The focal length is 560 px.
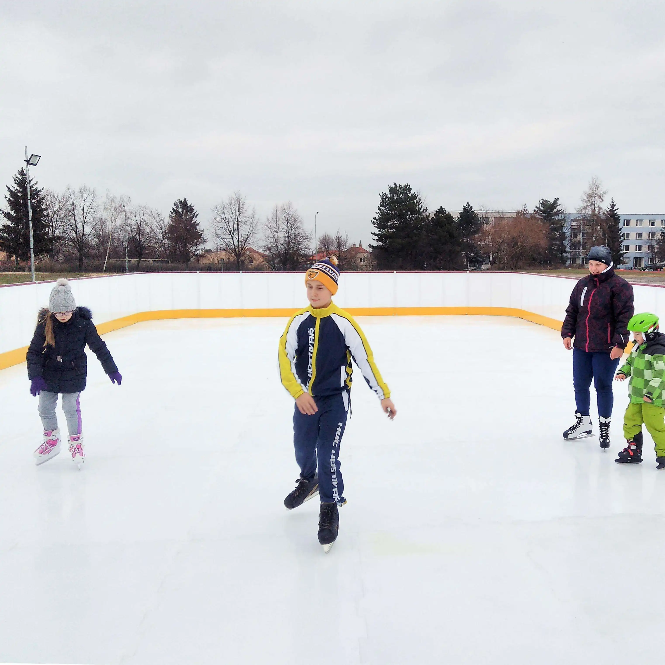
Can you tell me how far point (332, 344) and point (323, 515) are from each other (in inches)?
34.4

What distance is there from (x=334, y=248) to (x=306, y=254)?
4.33 meters

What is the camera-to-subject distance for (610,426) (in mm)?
4617

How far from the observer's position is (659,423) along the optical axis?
3.70 meters

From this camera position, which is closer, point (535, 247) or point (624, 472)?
point (624, 472)

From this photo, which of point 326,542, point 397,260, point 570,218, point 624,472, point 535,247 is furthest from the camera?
point 570,218

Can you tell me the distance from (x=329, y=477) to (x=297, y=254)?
4211 cm

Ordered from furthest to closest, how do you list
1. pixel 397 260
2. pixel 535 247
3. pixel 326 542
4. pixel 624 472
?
pixel 535 247
pixel 397 260
pixel 624 472
pixel 326 542

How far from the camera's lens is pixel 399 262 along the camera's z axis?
40.8m

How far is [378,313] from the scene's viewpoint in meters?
14.6

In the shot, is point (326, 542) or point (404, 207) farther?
point (404, 207)

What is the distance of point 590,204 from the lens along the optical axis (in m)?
53.8

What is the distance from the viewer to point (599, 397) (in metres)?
4.21

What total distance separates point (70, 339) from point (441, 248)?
3953 centimetres

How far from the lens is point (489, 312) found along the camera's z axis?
1462cm

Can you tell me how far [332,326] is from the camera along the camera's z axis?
2.82 meters

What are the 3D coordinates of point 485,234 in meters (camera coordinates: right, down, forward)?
(13.60, -8.70, 49.72)

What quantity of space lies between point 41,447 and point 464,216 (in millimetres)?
51733

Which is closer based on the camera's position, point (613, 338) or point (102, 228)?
point (613, 338)

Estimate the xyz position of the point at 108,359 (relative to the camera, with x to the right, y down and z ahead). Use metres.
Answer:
(-1.62, 0.20, 4.05)

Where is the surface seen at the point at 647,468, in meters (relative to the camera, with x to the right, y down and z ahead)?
(2.14, 0.92, 3.80)

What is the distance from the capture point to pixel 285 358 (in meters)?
2.85

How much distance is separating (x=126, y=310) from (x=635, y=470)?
11.2 meters
